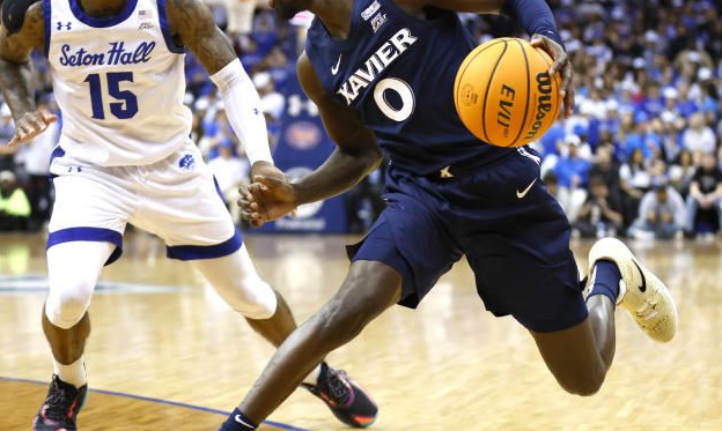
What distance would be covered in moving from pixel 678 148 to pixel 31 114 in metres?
13.9

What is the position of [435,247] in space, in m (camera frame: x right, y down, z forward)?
(0.26, 0.11, 4.14)

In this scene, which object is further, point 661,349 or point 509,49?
point 661,349

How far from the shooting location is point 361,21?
162 inches

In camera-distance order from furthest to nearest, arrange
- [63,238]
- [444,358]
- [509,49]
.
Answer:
1. [444,358]
2. [63,238]
3. [509,49]

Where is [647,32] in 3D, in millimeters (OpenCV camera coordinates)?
(5084, -3246, 21052)

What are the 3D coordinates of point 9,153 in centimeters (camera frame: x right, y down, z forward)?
(-538, -96, 1812)

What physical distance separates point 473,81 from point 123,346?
4.37 meters

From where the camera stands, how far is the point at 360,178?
4.58m

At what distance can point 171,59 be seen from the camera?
5004mm

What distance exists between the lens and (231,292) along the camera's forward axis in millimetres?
5108

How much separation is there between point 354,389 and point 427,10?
1.85 meters

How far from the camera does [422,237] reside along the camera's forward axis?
162 inches

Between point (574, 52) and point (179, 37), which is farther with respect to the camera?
point (574, 52)

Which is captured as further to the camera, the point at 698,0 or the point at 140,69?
the point at 698,0

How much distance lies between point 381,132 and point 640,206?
1321 centimetres

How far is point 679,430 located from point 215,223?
86.9 inches

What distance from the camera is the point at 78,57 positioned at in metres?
4.88

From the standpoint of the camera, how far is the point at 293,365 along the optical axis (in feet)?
12.8

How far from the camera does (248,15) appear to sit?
63.5 feet

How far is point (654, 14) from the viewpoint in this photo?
2209 centimetres

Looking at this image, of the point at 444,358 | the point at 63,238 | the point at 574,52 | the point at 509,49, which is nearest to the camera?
the point at 509,49

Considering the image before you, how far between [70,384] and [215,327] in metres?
3.44
